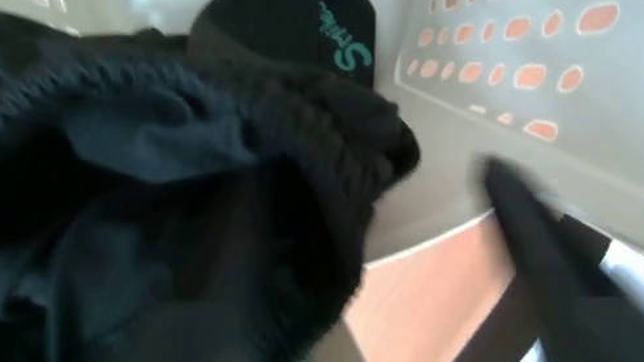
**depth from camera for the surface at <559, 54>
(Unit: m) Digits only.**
0.277

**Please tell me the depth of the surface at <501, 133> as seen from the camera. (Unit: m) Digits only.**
0.268

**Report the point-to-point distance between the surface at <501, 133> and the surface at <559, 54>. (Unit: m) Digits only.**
0.071

